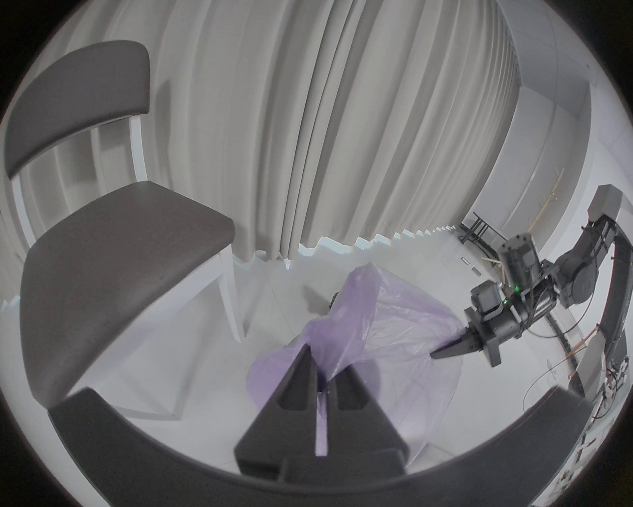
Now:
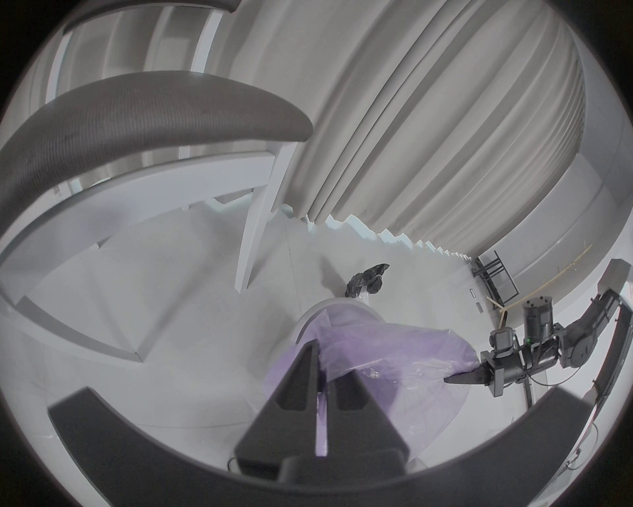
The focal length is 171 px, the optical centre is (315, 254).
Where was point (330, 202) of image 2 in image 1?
[295, 235]
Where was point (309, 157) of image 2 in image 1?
[263, 204]
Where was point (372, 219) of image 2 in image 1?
[342, 233]
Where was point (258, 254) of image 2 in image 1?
[247, 304]
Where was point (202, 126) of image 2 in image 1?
[163, 284]
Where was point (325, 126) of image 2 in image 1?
[267, 172]
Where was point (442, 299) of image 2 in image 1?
[434, 280]
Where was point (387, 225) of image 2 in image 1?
[358, 233]
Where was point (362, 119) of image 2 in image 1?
[294, 159]
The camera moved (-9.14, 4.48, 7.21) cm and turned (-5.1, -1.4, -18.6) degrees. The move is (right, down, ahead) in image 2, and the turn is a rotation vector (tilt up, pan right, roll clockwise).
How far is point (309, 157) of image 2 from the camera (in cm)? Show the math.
Same point in image 1: (263, 204)
Lens distortion: too large to triangulate
Depth ≈ 57.2 cm
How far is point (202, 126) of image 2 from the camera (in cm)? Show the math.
Same point in image 1: (163, 284)
Lens distortion: too large to triangulate
Depth ≈ 7.8 cm
